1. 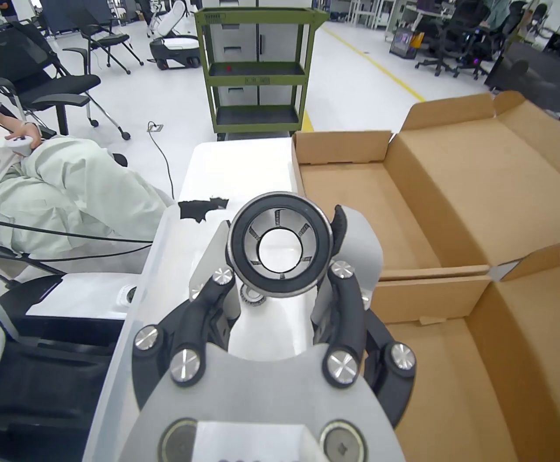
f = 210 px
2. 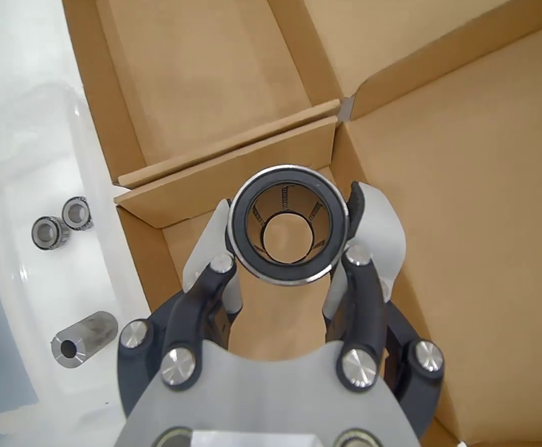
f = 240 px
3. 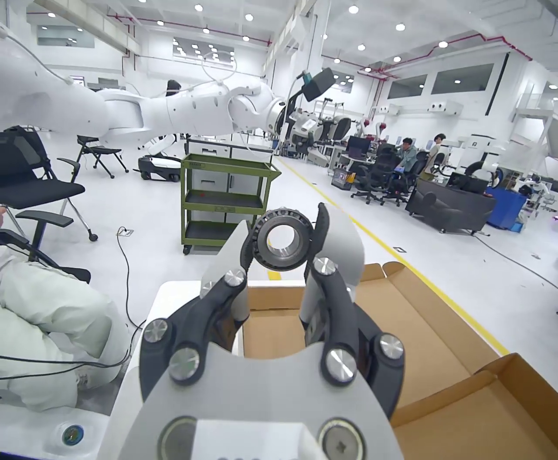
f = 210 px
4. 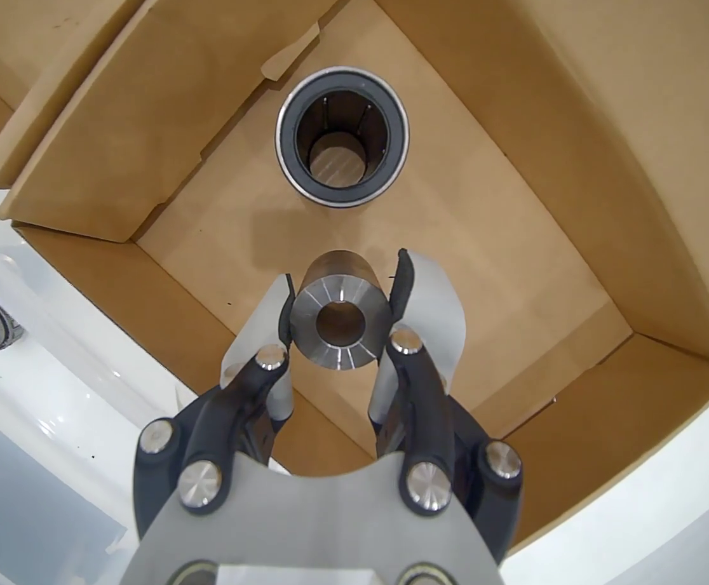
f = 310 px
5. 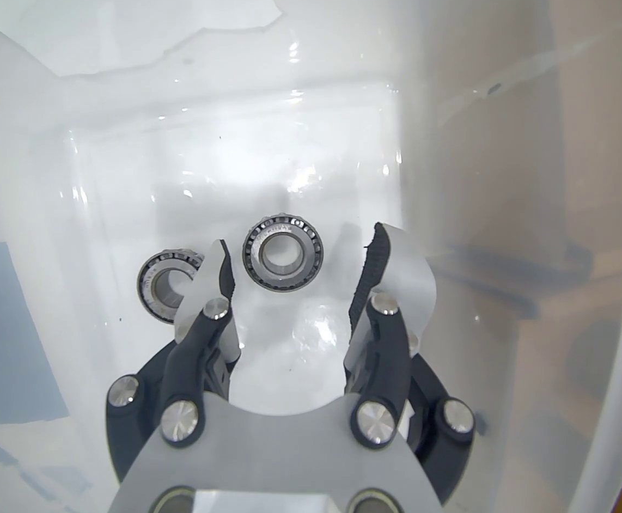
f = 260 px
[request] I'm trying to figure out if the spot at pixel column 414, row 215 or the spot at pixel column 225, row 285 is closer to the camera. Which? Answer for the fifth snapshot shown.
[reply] the spot at pixel column 225, row 285
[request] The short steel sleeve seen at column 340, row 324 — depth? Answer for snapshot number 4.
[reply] 0.11m
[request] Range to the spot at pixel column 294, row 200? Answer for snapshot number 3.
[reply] 3.03m
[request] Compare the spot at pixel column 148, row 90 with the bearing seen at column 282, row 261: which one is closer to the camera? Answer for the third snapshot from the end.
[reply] the bearing seen at column 282, row 261
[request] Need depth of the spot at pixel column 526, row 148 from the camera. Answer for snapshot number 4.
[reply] 0.15m
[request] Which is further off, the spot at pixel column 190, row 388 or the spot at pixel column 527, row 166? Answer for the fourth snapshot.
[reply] the spot at pixel column 527, row 166
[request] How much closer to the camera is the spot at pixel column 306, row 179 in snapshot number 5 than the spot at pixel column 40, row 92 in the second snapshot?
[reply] 0.14m
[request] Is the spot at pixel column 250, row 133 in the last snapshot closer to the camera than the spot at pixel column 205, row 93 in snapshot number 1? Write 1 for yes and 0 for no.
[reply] 1
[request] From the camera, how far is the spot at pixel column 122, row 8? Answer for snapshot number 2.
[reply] 0.26m
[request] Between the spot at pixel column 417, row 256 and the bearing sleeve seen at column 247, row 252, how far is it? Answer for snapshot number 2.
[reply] 0.15m
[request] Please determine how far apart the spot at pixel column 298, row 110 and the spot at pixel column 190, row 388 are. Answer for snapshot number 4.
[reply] 0.13m
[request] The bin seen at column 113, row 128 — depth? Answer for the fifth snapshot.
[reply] 0.11m
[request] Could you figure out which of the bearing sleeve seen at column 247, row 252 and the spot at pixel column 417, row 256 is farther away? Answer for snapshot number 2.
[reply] the spot at pixel column 417, row 256
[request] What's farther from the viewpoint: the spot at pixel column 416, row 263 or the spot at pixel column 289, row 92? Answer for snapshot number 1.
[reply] the spot at pixel column 289, row 92
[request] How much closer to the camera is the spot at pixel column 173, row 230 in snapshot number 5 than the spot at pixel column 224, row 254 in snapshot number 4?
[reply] 0.06m
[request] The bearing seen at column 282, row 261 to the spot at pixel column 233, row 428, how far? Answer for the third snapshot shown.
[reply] 0.08m
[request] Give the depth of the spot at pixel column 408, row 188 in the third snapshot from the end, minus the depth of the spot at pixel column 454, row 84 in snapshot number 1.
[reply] 1.09m
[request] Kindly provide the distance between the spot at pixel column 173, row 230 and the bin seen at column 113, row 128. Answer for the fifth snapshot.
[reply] 0.06m
